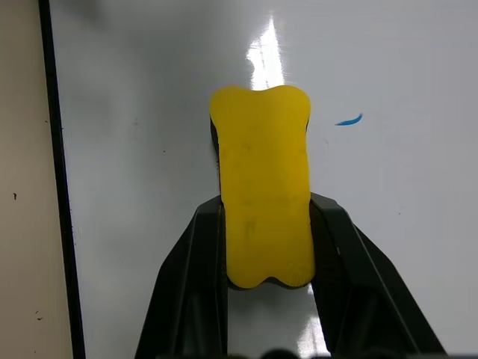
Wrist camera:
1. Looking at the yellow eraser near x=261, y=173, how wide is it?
2.7 cm
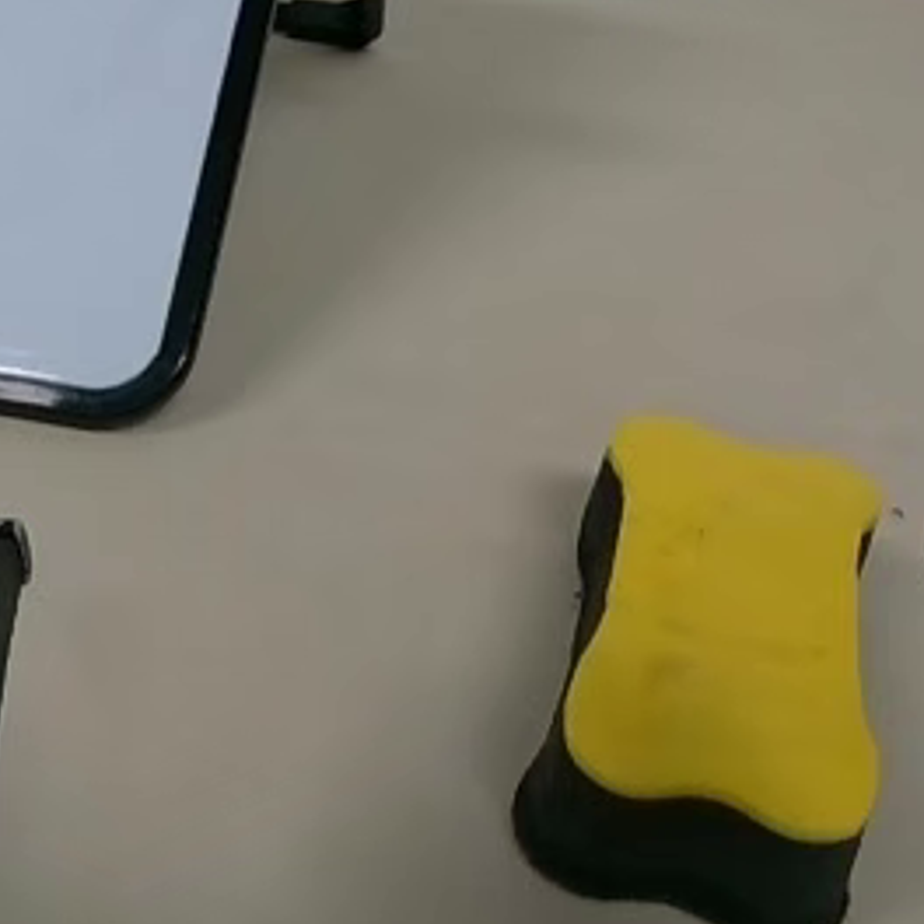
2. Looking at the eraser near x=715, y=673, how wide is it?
3.8 cm
